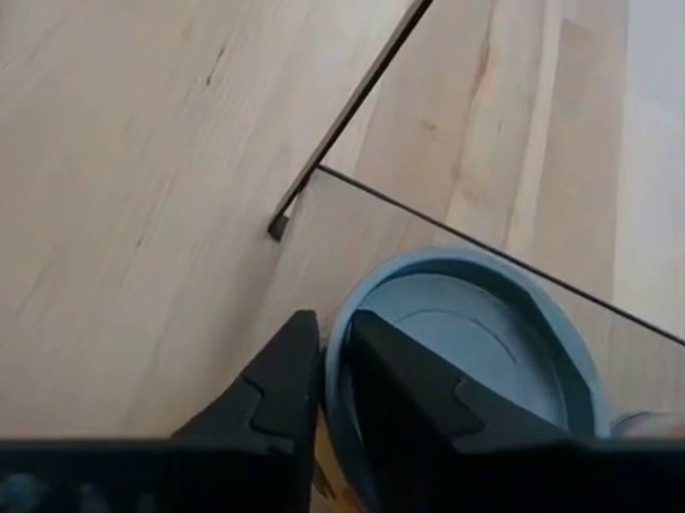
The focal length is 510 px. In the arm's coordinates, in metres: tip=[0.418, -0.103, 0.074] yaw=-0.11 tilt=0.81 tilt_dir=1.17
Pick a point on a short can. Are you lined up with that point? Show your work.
Short can: at (477, 346)
Spot straight below the gripper: (248, 397)
Offset right in the picture ≈ 0.030 m
Offset up in the picture ≈ 0.000 m
Picture right, in the arm's axes = (cos(yaw), sin(yaw)) = (cos(-0.11), sin(-0.11)) = (0.994, -0.110)
Picture up, in the arm's axes = (-sin(yaw), cos(yaw)) = (0.110, 0.994)
Move = offset right * picture right + offset up * picture up = 0.030 * (0.994, -0.110) + 0.000 * (0.110, 0.994) = (0.030, -0.003) m
New position = tip + move = (0.418, -0.103) + (0.030, -0.003) = (0.448, -0.106) m
Distance to move = sqrt(0.030^2 + (-0.003)^2) = 0.030 m
Lined up (within 0.02 m)? 0.030 >= 0.02, so no
